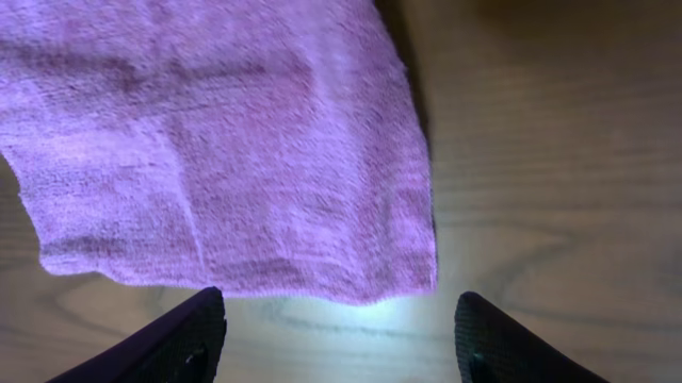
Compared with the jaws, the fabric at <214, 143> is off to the left.
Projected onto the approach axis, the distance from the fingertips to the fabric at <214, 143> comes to 11.9 centimeters.
